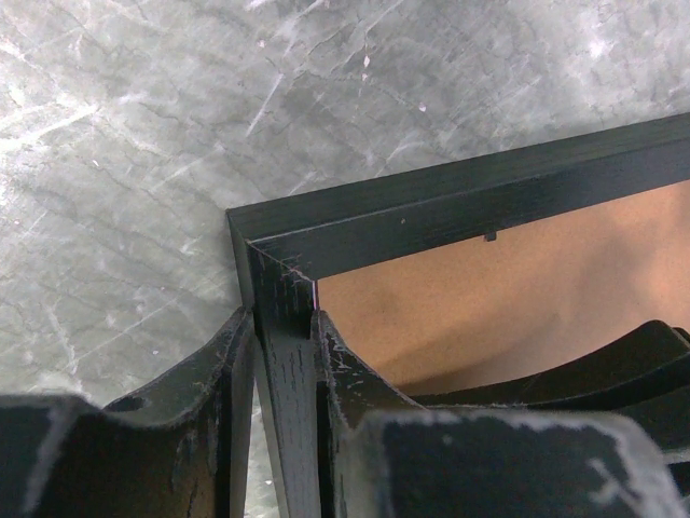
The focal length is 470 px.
Checking point (151,121) against point (556,85), the farther from the camera turns out to be point (556,85).
The extra depth of point (522,73) over point (343,91) is 27 mm.
Point (343,91) and point (174,345) are 102 mm apart.
In camera coordinates, point (174,345) has a depth of 158 mm.
The Euclidean distance from point (52,234) to point (139,290) measures 31 mm.
Point (139,290) appears at a camera distance of 144 mm.
The camera is separated from point (52,234) by 125 mm.
